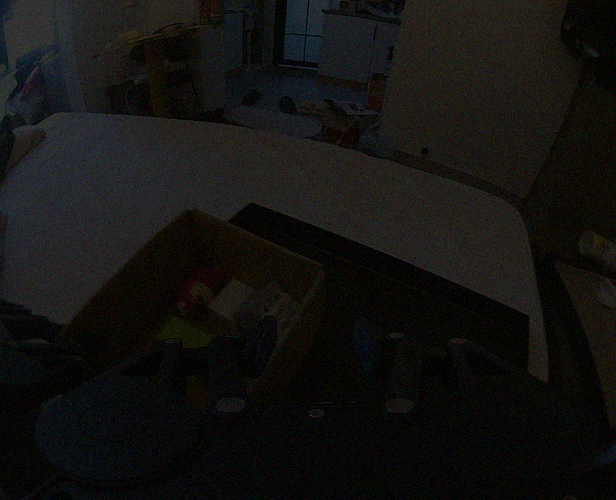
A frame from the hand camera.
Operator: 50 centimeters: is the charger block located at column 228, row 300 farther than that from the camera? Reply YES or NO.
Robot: NO
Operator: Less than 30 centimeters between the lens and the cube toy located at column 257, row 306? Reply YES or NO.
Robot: YES
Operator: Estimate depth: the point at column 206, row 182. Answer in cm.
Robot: Roughly 44.3 centimeters from the viewpoint.
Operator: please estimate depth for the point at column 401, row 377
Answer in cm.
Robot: I'd estimate 6.7 centimeters.
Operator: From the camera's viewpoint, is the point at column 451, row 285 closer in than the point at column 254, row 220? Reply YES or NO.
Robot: YES
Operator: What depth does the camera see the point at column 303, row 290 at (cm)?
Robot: It's 24.6 centimeters away.
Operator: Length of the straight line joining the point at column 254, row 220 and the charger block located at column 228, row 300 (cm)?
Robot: Straight line: 14.9 centimeters.
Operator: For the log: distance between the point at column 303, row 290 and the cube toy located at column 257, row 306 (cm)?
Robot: I'd say 4.2 centimeters.
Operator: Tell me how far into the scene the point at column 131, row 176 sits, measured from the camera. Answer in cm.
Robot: Roughly 45.1 centimeters.
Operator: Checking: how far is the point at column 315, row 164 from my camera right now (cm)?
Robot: The point at column 315, row 164 sits about 49.8 centimeters away.
